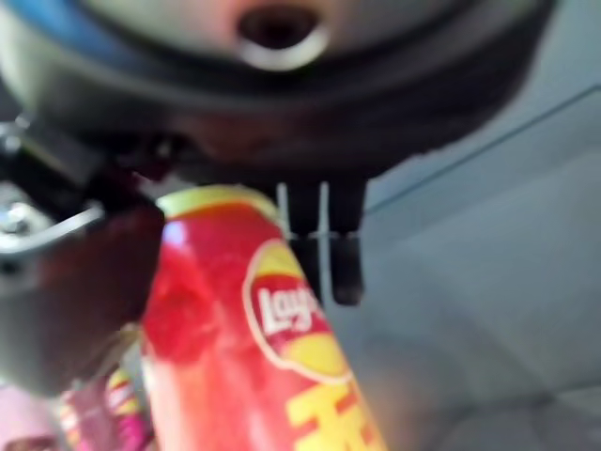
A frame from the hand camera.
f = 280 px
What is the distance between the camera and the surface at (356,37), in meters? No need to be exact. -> 0.04
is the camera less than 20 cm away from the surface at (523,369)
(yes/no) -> No
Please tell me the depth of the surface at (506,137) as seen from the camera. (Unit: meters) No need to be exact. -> 0.24
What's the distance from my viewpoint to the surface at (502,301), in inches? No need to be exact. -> 10
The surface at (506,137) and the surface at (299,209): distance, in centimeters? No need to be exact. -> 22
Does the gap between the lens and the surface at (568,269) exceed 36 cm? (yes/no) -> No
